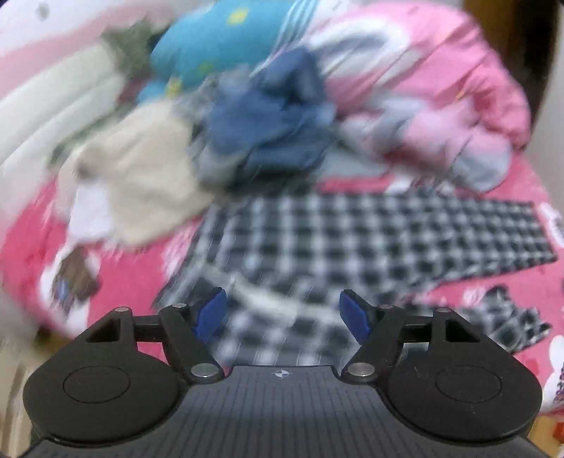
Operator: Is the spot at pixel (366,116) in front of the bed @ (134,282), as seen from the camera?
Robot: no
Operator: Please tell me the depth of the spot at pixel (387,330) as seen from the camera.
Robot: 79 millimetres
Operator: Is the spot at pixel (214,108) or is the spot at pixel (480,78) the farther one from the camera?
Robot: the spot at pixel (480,78)
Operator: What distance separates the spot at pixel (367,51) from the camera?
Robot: 541 millimetres
